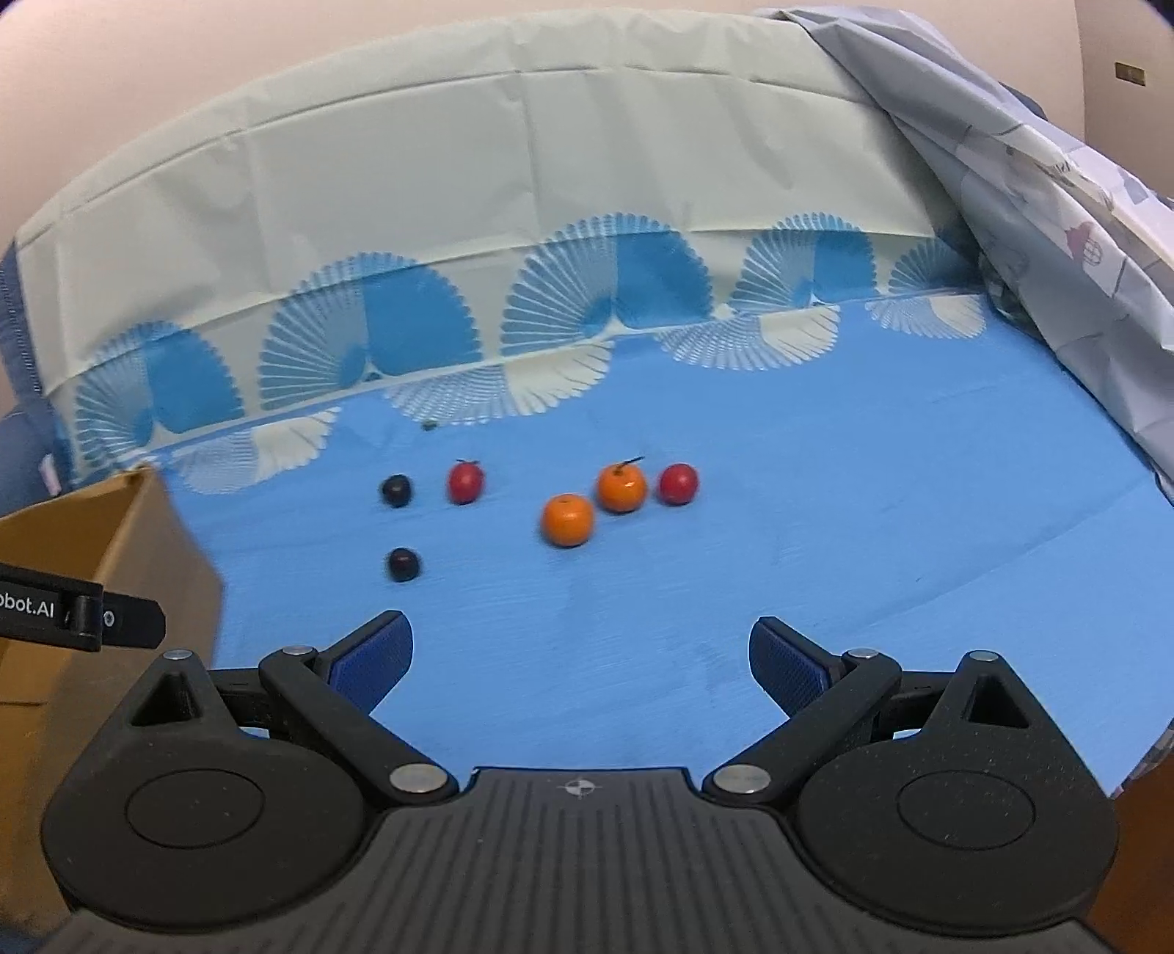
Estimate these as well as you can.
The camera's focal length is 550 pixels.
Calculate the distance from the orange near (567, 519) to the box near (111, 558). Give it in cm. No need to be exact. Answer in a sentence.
They're about 31cm apart.
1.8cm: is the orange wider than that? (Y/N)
Y.
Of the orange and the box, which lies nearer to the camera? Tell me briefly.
Closer: the box
